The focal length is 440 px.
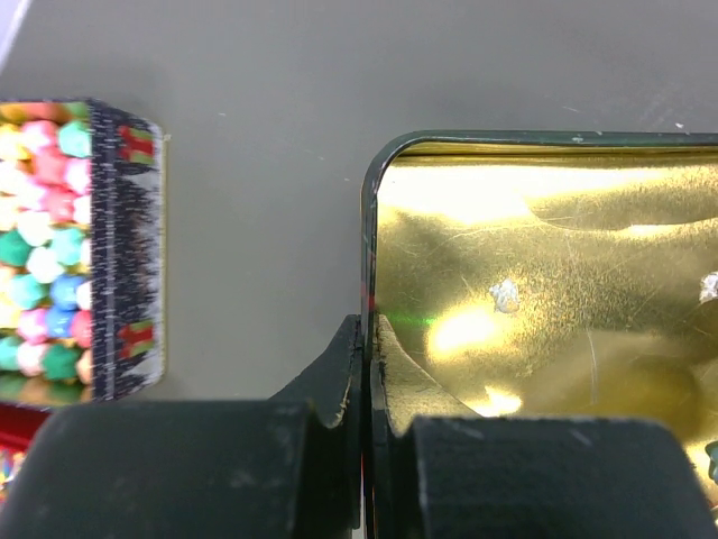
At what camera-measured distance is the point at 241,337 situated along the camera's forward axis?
26.7 centimetres

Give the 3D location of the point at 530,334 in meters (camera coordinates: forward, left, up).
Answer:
(0.175, -0.066, -0.026)

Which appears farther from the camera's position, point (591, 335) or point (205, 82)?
point (205, 82)

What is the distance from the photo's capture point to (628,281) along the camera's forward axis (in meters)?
0.173

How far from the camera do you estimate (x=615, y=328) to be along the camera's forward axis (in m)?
0.175

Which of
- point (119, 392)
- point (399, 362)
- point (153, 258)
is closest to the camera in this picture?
point (399, 362)

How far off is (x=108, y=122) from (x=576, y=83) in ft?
0.786

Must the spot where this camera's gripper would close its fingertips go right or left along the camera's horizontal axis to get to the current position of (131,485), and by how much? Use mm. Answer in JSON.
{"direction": "left", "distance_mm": 17}

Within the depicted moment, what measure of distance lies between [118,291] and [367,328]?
0.588 feet

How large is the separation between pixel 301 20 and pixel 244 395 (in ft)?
0.730

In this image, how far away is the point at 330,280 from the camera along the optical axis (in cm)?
25.0

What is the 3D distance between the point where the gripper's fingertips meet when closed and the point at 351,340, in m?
0.032

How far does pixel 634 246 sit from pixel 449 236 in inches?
2.86

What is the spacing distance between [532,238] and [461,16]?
130mm

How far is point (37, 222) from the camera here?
0.923 feet

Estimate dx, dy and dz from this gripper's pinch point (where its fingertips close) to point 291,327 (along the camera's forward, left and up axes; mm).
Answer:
(109, 44, -14)

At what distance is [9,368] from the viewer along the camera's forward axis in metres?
0.293

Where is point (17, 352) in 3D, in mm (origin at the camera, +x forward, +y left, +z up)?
(290, 233, -55)

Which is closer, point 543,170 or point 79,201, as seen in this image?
point 543,170

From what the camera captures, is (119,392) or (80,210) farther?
(80,210)

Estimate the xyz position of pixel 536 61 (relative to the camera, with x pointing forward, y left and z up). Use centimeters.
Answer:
(21.6, -8.5, 10.4)

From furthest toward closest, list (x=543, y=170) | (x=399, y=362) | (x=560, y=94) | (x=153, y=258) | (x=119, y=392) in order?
(x=153, y=258) → (x=119, y=392) → (x=560, y=94) → (x=543, y=170) → (x=399, y=362)

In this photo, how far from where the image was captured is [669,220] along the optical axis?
16.8 cm

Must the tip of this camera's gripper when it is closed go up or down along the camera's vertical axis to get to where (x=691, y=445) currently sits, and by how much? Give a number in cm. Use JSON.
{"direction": "down", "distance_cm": 5.0}

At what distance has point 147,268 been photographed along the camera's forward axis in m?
0.263

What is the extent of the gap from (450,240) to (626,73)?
127 mm

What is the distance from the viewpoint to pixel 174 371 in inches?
11.07
